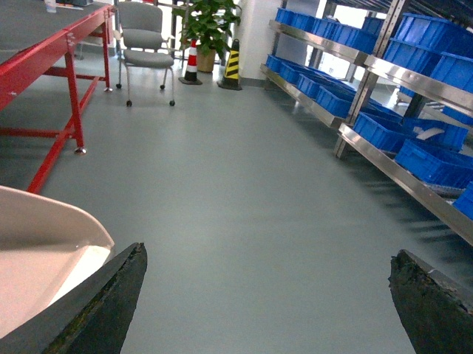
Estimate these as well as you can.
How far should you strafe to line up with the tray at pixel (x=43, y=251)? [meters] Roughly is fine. 0.17 m left
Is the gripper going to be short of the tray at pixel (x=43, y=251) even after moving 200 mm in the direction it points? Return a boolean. false
